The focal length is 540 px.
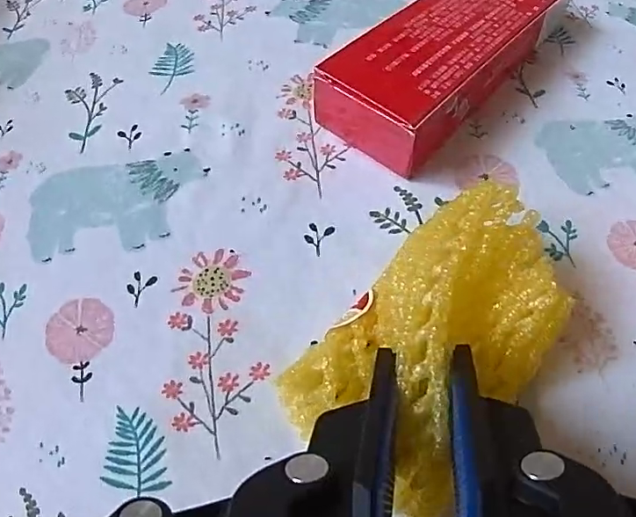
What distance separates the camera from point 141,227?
6.55 inches

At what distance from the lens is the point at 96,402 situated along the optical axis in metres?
0.137

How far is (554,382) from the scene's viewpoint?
0.136 metres

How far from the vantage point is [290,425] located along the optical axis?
13.3cm

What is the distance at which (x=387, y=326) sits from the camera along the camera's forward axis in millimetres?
118

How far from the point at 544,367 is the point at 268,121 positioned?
124 millimetres

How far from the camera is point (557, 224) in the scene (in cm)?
16.6

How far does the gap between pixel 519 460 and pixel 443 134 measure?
0.125 m

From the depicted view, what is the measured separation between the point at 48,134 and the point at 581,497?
20.6 centimetres

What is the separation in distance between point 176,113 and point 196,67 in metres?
0.028

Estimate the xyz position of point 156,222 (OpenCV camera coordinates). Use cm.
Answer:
(-5.2, -1.1, 16.7)

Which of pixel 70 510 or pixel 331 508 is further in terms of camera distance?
pixel 70 510

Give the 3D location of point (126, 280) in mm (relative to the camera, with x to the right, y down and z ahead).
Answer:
(-58, 7, 156)

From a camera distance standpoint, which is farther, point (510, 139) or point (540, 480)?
point (510, 139)

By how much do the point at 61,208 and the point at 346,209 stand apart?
98 mm

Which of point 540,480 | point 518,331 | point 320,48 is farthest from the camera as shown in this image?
point 320,48

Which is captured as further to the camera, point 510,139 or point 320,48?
point 320,48

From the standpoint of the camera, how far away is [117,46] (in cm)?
21.7

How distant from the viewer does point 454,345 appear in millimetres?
112

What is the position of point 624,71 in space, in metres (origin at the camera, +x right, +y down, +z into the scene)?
(0.141, -0.088, 0.213)

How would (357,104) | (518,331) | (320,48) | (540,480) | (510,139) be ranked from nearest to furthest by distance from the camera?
(540,480) < (518,331) < (357,104) < (510,139) < (320,48)

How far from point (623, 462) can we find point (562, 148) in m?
0.117

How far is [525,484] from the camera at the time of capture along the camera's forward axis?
2.82 inches
